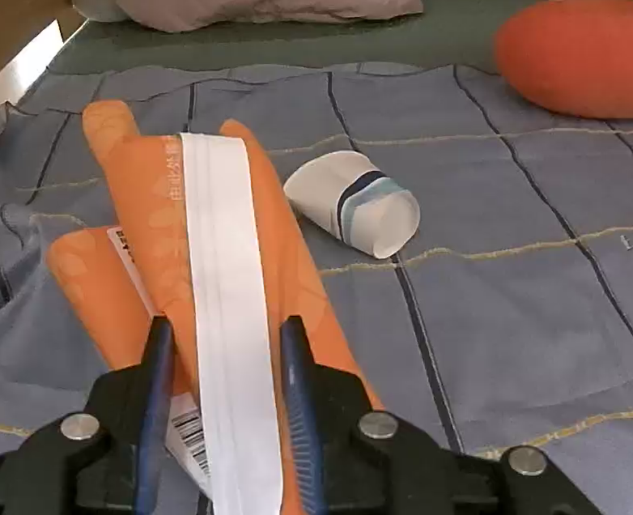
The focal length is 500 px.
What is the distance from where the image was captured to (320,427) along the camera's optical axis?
8.3 centimetres

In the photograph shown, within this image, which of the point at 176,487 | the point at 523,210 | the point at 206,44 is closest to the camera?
the point at 176,487

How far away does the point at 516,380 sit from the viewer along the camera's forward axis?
293 mm

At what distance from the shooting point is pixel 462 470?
7.7 cm

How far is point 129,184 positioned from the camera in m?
0.124

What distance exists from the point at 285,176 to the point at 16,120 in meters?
0.350

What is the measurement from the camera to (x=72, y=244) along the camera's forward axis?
13.1 centimetres

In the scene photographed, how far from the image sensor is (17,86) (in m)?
0.625

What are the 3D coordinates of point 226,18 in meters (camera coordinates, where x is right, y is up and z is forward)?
(-0.129, 0.364, 0.690)

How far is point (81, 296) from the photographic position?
0.415 ft

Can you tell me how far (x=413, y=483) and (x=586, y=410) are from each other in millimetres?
265

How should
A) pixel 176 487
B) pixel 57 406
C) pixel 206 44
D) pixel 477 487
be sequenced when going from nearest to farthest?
pixel 477 487
pixel 176 487
pixel 57 406
pixel 206 44

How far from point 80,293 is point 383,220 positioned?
241 millimetres

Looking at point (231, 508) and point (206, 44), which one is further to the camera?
point (206, 44)

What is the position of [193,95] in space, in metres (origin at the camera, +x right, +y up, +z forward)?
(-0.136, 0.182, 0.529)

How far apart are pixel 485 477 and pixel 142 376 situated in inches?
2.60

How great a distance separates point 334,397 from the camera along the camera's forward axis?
0.092 m

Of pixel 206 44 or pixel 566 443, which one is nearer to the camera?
pixel 566 443

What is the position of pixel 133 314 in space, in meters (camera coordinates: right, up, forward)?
(-0.048, -0.016, 0.127)

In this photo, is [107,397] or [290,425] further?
[290,425]

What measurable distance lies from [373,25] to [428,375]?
582 millimetres

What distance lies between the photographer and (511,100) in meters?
0.531

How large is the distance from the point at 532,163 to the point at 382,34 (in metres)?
0.341
